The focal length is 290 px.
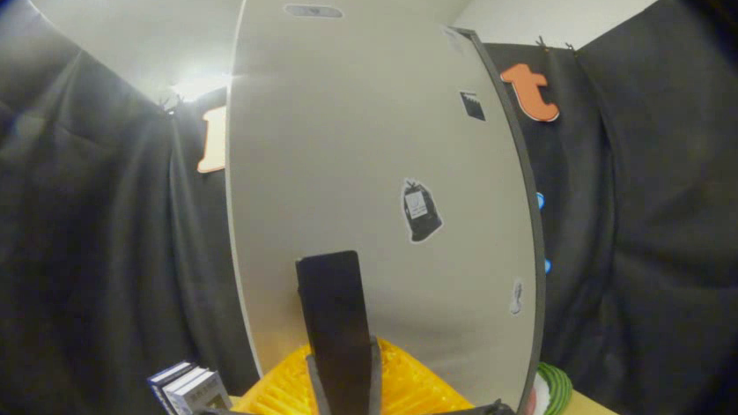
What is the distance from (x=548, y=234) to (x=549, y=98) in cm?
34.4

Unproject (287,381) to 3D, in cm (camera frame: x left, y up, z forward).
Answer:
(3.1, -7.8, 9.0)

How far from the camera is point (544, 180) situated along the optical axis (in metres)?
0.49

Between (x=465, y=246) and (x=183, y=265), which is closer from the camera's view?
(x=465, y=246)

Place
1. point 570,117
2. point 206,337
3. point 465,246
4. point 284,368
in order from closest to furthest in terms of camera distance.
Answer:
1. point 284,368
2. point 465,246
3. point 570,117
4. point 206,337

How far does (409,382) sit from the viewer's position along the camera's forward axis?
92mm

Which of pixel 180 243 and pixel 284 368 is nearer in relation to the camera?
pixel 284 368

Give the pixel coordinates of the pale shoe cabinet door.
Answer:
(349, 159)

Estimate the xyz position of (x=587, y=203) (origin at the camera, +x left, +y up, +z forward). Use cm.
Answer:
(-43.9, 1.6, 45.7)

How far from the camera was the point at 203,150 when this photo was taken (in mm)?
882

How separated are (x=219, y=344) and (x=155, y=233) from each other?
45.5 cm

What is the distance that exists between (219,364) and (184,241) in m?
0.47

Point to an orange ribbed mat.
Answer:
(419, 389)

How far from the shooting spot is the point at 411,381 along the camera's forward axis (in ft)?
0.30

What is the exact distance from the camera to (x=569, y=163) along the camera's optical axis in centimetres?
48.1

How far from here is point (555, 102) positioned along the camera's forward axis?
50.2cm

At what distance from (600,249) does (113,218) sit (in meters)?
1.27

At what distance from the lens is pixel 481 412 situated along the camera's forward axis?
5.9 centimetres

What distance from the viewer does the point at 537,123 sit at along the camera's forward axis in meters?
0.51
